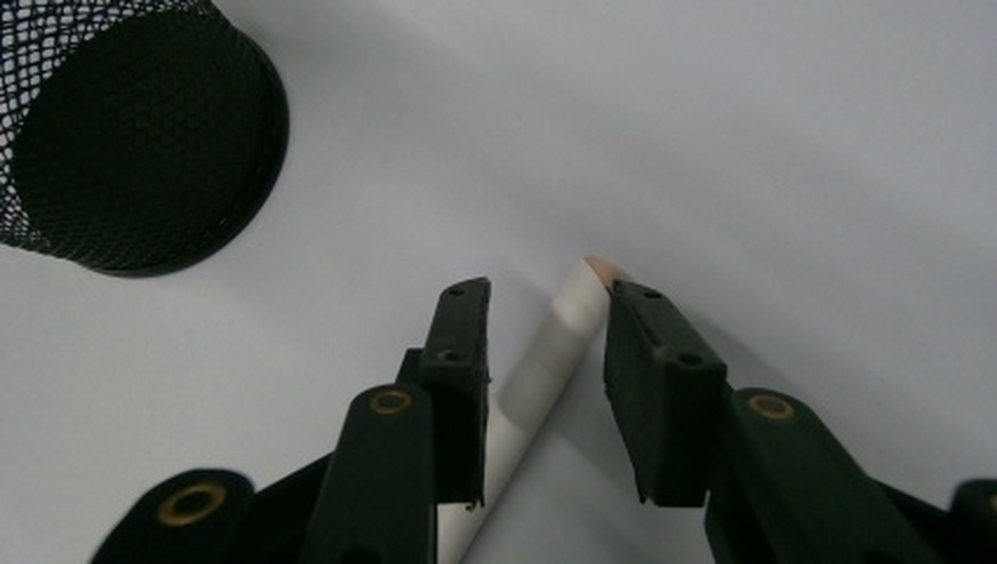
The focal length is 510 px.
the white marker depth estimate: 11.9 centimeters
